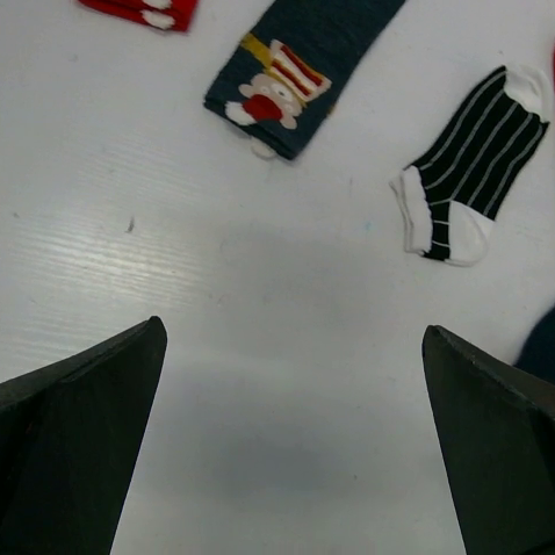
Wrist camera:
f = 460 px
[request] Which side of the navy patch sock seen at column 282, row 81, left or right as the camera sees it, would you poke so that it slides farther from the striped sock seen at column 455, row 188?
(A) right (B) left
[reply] (A)
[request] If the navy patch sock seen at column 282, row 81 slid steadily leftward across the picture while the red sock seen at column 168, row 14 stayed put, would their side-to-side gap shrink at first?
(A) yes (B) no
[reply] (A)
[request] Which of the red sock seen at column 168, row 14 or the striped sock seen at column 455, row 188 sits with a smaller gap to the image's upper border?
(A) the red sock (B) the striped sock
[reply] (A)
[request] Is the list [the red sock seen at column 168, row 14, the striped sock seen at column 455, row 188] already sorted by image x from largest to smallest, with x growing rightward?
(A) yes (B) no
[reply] (B)
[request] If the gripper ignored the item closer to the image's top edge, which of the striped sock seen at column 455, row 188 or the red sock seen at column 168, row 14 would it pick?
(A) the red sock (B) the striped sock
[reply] (B)
